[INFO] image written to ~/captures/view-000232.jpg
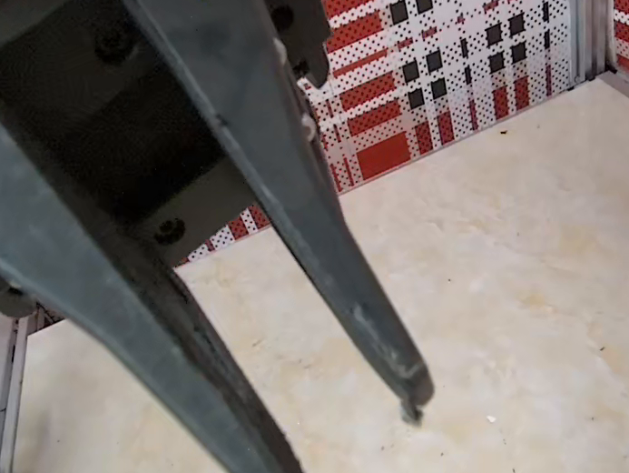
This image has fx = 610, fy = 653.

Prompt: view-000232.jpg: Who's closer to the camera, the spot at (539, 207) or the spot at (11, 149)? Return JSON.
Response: {"value": "spot at (11, 149)"}

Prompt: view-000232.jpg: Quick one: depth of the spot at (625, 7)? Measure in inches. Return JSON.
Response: {"value_in": 27.3}

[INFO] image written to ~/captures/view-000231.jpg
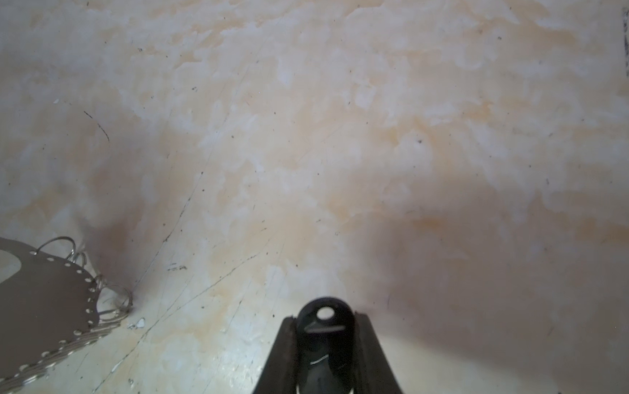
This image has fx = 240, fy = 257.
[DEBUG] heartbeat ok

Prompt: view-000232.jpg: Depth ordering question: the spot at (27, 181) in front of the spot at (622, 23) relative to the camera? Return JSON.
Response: {"value": true}

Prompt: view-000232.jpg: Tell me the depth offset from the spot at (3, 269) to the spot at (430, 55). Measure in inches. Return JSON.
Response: {"value_in": 24.4}

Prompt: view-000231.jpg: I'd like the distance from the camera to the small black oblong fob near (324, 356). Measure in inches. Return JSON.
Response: {"value_in": 3.2}

